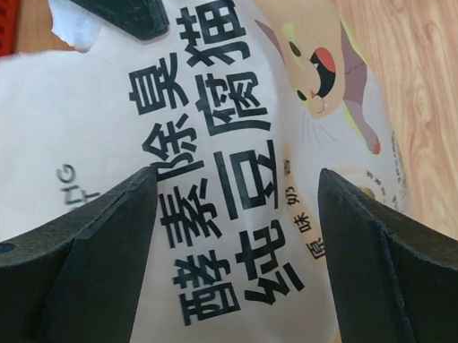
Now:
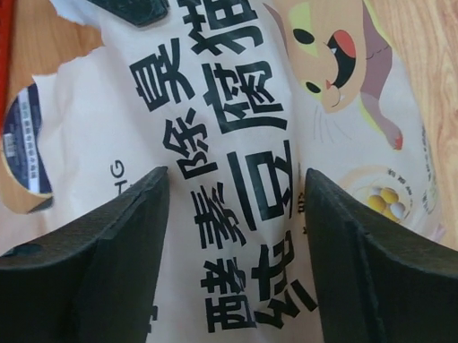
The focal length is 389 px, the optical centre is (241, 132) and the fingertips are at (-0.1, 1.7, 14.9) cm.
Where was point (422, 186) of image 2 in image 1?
[394, 188]
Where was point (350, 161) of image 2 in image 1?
[335, 161]
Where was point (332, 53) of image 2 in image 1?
[314, 67]
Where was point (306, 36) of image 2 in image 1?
[296, 49]
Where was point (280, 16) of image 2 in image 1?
[272, 31]
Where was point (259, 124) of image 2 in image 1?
[244, 127]
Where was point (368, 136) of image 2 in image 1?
[351, 140]
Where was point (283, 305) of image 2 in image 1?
[275, 284]
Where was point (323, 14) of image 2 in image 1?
[306, 33]
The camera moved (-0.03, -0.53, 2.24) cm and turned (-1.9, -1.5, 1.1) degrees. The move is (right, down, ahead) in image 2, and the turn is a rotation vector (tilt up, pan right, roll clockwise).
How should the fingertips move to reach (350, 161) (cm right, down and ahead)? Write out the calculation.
Same point in image 1: (335, 161)
Lens distortion: small
Without the rotation = (335, 161) rotated by (1.9, 1.5, -1.1) degrees = (346, 146)
Shift in y = 146 - 161 = -15 px
Pixels from centre = 146 - 132 = 14 px
Depth = (focal length · move down - pixels from centre · move ahead) / shift = (389 · (-0.53) - 14 · 2.24) / (-15) = (-206.17 - 31.36) / (-15) = -237.53 / (-15) = 15.8 cm
Right of the camera = (x - centre x) · depth / focal length = (350 - 241) · 15.8 / 389 = 4.4 cm
Down from the camera = (y - centre y) · depth / focal length = (161 - 132) · 15.8 / 389 = 1.2 cm
From the fingertips = (right, down, depth) - fingertips = (4.4, 1.2, 15.8) - (-0.1, 1.7, 14.9) = (4.5, -0.5, 0.9) cm
Is that point where the fingertips would close? maybe
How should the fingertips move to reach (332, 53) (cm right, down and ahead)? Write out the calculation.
Same point in image 1: (314, 67)
Lens distortion: small
Without the rotation = (314, 67) rotated by (1.9, 1.5, -1.1) degrees = (324, 52)
Shift in x = 324 - 332 = -8 px, too small to triangulate
Estimated depth ≈ 18.7 cm
Right of the camera = (x - centre x) · depth / focal length = (332 - 241) · 18.7 / 389 = 4.4 cm
Down from the camera = (y - centre y) · depth / focal length = (53 - 132) · 18.7 / 389 = -3.8 cm
From the fingertips = (right, down, depth) - fingertips = (4.4, -3.8, 18.7) - (-0.1, 1.7, 14.9) = (4.5, -5.5, 3.8) cm
Is that point where the fingertips would close? no
